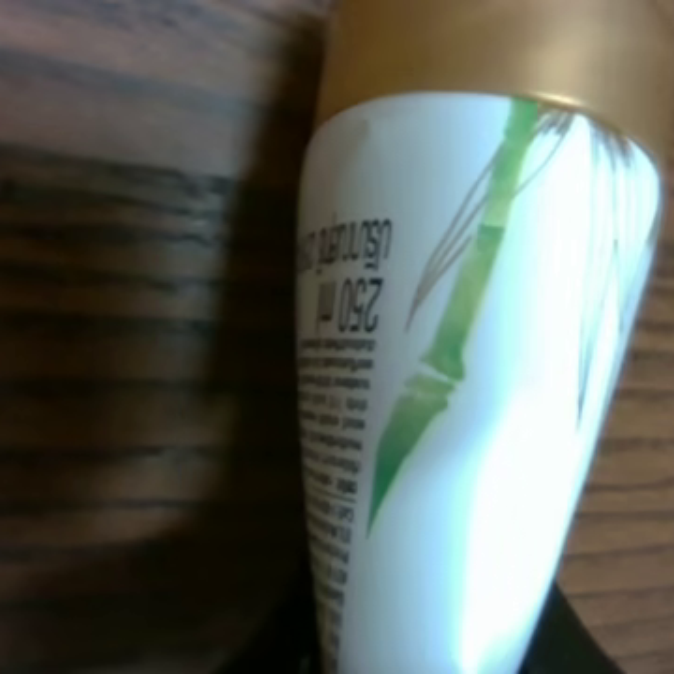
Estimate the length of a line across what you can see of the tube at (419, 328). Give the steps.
Real size ≈ 3.6 cm
Edge pixels: (297, 316), (623, 350)
Size in pixels = sqrt((623 - 297)^2 + (350 - 316)^2) = 328 px
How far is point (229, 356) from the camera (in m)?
0.10
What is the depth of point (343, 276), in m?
0.06
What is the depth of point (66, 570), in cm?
8.7
